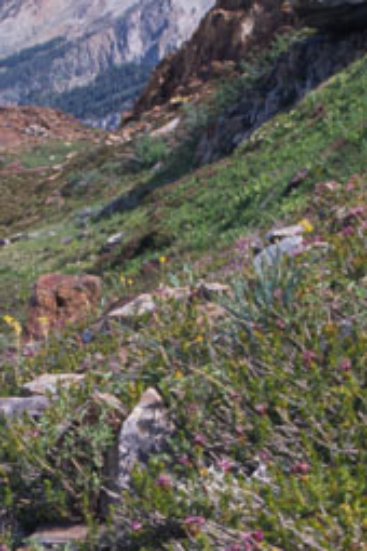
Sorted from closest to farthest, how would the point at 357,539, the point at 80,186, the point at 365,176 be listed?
the point at 357,539
the point at 365,176
the point at 80,186

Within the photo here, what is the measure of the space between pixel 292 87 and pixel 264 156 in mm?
5896

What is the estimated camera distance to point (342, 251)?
571cm

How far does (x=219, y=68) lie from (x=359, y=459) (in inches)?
1389

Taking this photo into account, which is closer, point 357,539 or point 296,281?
point 357,539

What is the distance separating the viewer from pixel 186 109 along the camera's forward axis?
1243 inches

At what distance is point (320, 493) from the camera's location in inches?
125

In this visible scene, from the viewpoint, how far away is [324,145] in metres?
14.7

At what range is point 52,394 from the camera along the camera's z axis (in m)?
5.53

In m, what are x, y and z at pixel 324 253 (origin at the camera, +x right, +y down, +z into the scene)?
(1.00, -0.14, 6.06)

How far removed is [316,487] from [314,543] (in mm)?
305

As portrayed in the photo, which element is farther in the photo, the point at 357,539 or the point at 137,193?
the point at 137,193

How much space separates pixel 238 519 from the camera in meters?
3.32

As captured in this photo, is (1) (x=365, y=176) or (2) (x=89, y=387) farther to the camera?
(1) (x=365, y=176)

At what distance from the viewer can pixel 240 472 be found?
3.80 m

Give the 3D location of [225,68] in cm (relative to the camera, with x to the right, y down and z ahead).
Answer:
(174, -861, 3695)

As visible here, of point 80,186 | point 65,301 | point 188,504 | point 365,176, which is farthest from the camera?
point 80,186

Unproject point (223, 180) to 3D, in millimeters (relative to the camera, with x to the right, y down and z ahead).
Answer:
(812, -1910, 17700)

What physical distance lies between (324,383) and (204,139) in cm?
2130

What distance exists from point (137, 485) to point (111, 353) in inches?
98.7

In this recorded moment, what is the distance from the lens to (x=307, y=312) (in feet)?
16.3

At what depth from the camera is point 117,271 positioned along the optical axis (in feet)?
53.8

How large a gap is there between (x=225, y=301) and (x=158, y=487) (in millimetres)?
1877
